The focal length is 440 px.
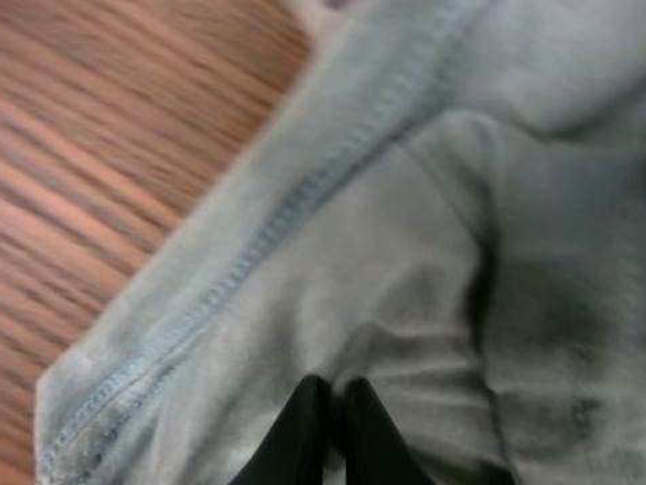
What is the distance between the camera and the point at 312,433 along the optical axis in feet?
0.240

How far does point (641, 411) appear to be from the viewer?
9.7cm

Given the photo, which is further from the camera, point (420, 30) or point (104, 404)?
point (104, 404)

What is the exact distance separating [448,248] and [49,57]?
7.8 centimetres

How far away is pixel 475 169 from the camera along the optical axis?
3.12 inches

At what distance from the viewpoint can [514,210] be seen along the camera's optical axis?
82mm

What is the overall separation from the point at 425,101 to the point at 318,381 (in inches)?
2.31

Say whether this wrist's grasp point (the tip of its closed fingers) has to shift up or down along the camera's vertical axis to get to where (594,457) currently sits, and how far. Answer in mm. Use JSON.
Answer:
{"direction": "down", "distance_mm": 18}

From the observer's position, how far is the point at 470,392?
0.315ft

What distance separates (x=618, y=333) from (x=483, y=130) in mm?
54

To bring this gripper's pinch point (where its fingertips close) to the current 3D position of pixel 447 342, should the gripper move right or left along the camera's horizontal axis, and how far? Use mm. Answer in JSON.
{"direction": "right", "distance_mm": 24}

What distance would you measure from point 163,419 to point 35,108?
0.222 feet

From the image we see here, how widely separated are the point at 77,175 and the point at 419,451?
3.72 inches

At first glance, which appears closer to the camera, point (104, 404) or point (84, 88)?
point (84, 88)

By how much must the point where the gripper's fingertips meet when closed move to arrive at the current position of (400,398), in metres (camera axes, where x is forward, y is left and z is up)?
(0.001, -0.015, -0.001)

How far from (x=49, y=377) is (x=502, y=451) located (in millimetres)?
105

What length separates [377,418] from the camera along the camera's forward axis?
72mm

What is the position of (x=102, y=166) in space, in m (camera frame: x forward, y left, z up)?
(0.080, 0.040, 0.014)

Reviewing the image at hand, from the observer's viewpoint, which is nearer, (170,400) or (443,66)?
(443,66)

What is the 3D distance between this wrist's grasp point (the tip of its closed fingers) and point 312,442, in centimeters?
2.2

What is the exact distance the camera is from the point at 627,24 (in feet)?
0.229

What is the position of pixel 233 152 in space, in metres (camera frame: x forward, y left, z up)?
(0.079, 0.016, 0.016)

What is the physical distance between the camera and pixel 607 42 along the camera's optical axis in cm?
7.1

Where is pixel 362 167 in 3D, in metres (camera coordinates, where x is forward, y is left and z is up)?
(0.079, -0.007, 0.014)

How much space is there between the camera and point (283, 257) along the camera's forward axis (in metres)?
0.085
